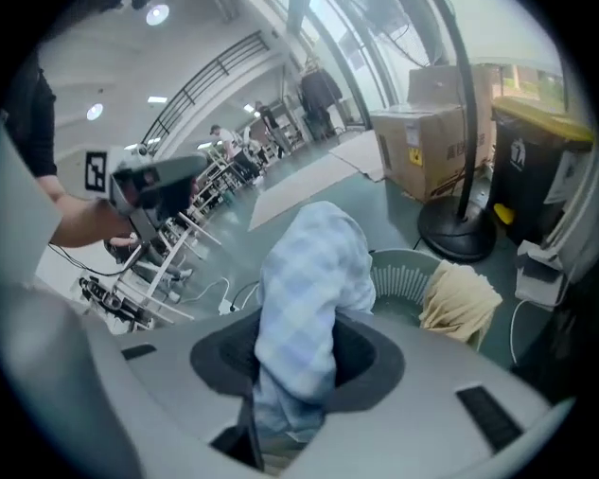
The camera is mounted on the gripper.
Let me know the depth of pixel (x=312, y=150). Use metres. 2.717 m
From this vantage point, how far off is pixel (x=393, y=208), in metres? 0.756 m
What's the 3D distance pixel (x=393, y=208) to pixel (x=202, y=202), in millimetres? 5936 mm
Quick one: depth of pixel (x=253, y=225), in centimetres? 161.5 cm
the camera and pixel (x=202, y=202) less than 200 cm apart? no
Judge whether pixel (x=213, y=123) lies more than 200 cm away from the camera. yes
